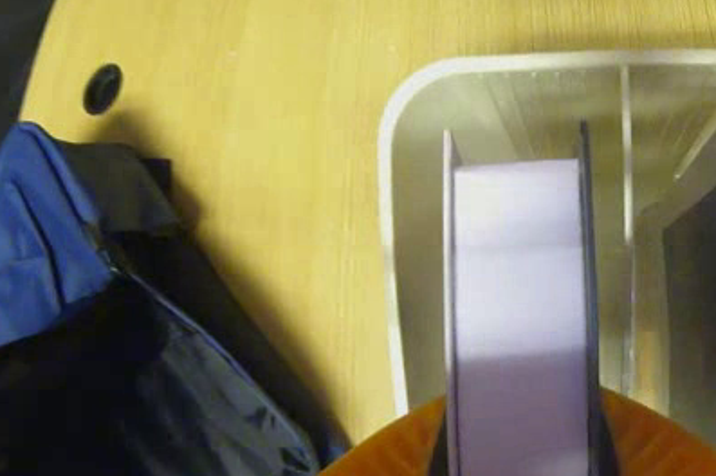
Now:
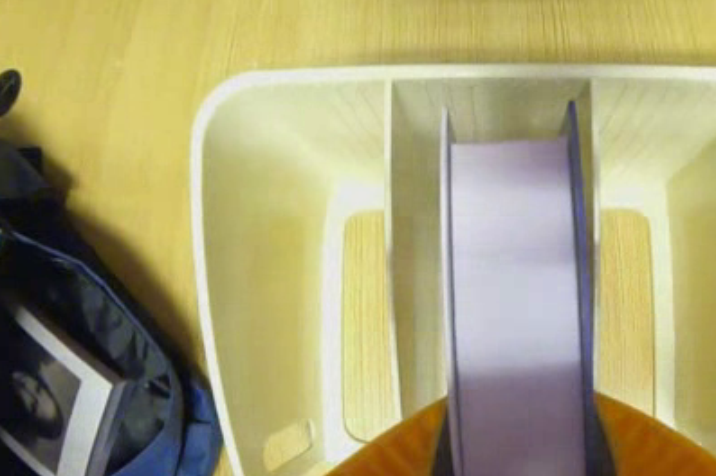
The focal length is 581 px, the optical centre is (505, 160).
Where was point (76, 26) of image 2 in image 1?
[182, 15]
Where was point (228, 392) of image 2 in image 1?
hidden
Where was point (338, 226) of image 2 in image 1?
hidden
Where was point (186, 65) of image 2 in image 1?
[314, 54]
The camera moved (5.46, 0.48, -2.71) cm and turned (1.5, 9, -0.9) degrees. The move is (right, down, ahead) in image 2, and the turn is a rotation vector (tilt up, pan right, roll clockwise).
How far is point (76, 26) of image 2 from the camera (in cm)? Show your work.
Same point in image 1: (182, 15)
Lens distortion: too large to triangulate
Depth ~ 44.1 cm
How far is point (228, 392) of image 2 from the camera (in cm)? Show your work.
Same point in image 1: hidden, so can't triangulate
Depth ~ 23.4 cm
